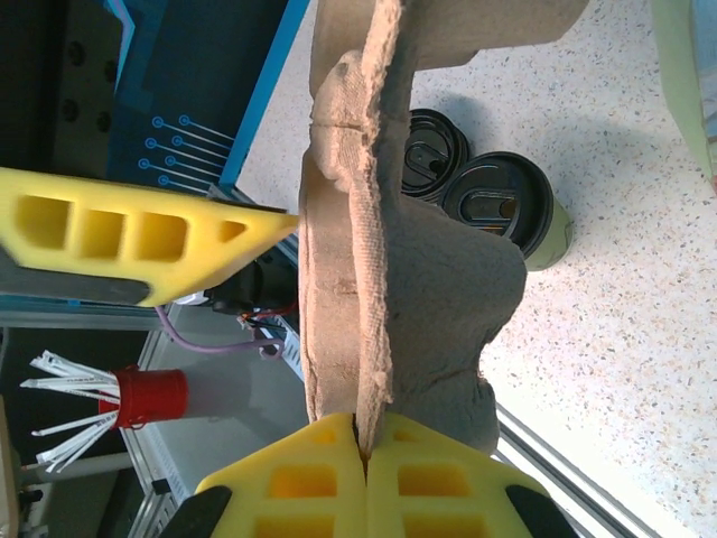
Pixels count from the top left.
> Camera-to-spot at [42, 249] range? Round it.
about 9 cm
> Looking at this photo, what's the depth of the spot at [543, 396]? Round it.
about 38 cm
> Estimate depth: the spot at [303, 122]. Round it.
about 66 cm
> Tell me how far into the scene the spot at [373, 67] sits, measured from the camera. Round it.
about 7 cm
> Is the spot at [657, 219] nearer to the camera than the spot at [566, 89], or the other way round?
the spot at [657, 219]
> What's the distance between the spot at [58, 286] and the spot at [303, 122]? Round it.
about 61 cm
